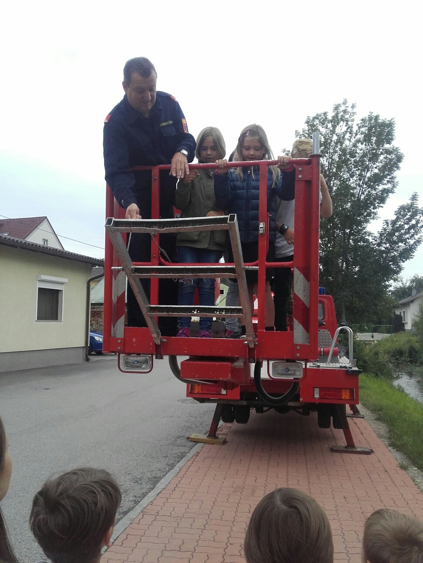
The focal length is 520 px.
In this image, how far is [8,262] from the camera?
51.7ft

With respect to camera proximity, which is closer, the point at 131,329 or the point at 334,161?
the point at 131,329

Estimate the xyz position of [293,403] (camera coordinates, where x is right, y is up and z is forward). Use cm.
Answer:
(98, -146, 621)

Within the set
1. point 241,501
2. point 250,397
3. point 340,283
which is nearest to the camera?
point 241,501

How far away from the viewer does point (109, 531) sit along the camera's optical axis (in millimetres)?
1752

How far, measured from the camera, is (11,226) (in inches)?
1527

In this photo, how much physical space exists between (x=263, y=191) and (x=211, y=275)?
2.75 feet

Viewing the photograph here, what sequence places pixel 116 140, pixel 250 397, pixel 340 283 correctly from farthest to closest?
pixel 340 283
pixel 250 397
pixel 116 140

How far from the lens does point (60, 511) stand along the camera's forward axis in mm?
1680

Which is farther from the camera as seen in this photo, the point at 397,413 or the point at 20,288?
the point at 20,288

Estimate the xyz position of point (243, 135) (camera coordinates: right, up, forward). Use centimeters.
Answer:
(26, 119, 423)

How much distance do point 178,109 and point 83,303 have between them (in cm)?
1666

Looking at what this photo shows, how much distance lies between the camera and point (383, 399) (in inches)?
438

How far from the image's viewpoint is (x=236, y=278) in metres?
3.27

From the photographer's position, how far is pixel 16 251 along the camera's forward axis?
16141 millimetres

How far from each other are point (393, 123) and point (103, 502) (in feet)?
75.1

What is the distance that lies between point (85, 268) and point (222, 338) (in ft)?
56.6

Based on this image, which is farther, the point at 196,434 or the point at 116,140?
the point at 196,434

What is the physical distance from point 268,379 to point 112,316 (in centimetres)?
247

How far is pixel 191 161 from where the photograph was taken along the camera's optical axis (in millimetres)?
4035

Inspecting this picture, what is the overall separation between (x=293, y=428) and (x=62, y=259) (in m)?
12.8

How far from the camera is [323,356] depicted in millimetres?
7207

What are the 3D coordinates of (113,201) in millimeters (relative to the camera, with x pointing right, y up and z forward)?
(-767, 624, 4070)
